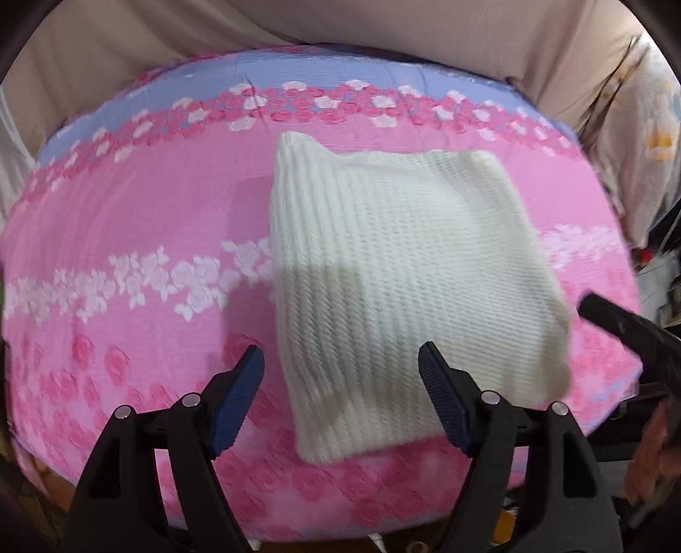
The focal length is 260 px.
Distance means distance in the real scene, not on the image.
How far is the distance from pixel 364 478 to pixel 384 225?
0.20 m

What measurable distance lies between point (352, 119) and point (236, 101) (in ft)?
0.59

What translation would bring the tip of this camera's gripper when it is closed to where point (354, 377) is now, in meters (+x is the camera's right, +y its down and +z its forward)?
(0.008, 0.021, 0.007)

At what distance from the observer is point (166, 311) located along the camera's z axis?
0.20 m

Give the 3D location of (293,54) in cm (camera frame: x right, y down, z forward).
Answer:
(-9.9, -48.1, 40.6)

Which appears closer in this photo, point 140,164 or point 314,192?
point 314,192

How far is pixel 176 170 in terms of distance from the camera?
0.25m

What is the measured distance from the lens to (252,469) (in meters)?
0.16

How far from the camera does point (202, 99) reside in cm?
30.9

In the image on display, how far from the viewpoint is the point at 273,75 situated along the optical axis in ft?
1.12

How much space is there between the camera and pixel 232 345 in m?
0.20

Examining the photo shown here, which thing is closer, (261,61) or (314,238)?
(314,238)

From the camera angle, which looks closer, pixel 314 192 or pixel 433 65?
pixel 314 192

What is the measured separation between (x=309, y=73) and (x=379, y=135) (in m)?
0.21

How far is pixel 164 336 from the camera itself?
190 mm

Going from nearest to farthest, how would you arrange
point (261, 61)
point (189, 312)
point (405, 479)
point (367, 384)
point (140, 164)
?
point (367, 384), point (405, 479), point (189, 312), point (140, 164), point (261, 61)

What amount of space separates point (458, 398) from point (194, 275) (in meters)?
0.23

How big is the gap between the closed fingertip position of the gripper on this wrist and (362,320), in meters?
0.02

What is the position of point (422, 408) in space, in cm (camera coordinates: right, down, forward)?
(4.9, 7.7, 13.5)

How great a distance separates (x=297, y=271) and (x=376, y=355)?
66 mm

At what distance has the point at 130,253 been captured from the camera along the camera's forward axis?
21.0 centimetres

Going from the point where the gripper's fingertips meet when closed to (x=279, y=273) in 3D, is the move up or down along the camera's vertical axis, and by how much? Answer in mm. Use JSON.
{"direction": "up", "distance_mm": 37}

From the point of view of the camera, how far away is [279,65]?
14.08 inches

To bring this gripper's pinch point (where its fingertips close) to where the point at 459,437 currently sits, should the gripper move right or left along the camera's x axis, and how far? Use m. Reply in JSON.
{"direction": "right", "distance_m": 0.037}

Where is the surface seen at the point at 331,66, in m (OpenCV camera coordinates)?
(-0.015, -0.388, 0.368)

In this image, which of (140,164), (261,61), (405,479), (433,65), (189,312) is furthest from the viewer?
(433,65)

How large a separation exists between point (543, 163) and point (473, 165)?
12.30 inches
